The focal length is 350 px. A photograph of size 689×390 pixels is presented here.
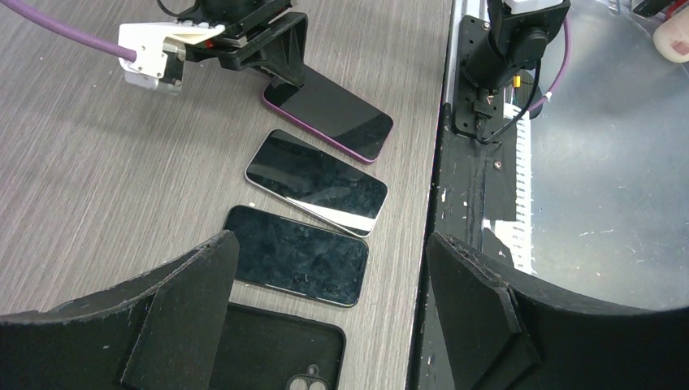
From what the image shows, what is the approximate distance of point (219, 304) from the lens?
0.12 meters

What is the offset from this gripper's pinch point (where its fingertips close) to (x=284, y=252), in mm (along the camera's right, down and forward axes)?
(-56, 37, 197)

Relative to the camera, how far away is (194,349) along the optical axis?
10.2 centimetres

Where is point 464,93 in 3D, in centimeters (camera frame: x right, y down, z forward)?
(15.8, -13.5, 46.2)

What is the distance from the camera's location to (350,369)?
0.33 meters

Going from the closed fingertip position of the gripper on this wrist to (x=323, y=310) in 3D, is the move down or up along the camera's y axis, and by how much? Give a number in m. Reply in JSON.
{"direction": "down", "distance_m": 0.095}

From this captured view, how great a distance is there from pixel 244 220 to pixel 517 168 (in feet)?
1.13

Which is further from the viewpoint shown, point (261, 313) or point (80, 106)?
point (80, 106)

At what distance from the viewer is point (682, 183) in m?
0.52

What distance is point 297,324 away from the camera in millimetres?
332

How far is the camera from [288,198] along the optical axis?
365 mm

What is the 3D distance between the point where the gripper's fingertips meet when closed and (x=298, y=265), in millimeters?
207

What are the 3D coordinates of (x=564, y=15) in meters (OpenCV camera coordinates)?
(0.220, -0.181, 0.348)

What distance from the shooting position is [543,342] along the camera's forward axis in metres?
0.07

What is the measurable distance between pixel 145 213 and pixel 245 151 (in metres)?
0.11

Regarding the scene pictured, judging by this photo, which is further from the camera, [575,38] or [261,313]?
[575,38]

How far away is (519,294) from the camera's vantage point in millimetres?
81

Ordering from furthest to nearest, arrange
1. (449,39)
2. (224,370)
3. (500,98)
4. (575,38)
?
(575,38) > (449,39) > (500,98) > (224,370)

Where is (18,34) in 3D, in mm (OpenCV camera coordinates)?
(-335, -166, 358)

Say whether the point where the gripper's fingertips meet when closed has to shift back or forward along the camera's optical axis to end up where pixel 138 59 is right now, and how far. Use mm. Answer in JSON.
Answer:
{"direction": "forward", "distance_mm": 105}

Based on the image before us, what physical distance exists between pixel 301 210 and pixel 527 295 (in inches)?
11.90

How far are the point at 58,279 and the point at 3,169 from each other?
0.381ft

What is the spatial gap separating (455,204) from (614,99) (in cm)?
35.3

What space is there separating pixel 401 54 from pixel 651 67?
0.46 m

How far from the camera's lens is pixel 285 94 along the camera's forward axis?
1.326ft

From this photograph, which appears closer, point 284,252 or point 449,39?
point 284,252

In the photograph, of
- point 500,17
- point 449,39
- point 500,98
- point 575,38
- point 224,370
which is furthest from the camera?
point 575,38
